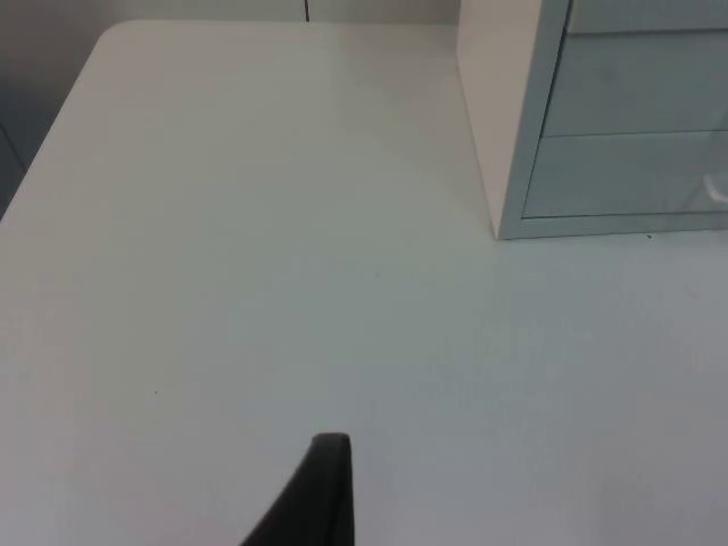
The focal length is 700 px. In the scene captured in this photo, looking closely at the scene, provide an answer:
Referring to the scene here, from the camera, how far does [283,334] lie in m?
0.475

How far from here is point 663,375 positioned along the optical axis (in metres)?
0.454

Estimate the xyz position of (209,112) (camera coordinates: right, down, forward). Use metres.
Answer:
(-0.144, -0.158, 0.637)

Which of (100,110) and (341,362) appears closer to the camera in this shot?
(341,362)

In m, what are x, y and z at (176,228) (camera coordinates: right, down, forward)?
(-0.148, -0.045, 0.541)

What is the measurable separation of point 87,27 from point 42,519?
1.853ft

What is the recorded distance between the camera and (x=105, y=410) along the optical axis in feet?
1.436

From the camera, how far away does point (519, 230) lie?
525 mm

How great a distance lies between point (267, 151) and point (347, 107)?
0.304 ft

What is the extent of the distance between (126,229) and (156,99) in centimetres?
16.9

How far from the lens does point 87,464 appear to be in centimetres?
41.3

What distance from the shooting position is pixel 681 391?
1.464 feet

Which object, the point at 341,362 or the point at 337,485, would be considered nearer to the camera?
the point at 337,485

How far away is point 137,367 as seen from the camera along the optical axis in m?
0.458

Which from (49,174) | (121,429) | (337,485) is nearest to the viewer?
(337,485)

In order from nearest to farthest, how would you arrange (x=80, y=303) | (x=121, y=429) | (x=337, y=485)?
(x=337, y=485) → (x=121, y=429) → (x=80, y=303)

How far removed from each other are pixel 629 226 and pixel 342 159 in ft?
0.776

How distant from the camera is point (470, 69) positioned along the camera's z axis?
617 millimetres

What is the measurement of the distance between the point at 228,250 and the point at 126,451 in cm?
16.8

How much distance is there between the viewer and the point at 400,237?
0.535 meters

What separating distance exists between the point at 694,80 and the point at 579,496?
26.1 centimetres

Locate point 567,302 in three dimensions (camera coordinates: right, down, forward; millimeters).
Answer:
(140, 11, 493)

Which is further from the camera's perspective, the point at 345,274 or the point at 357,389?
the point at 345,274
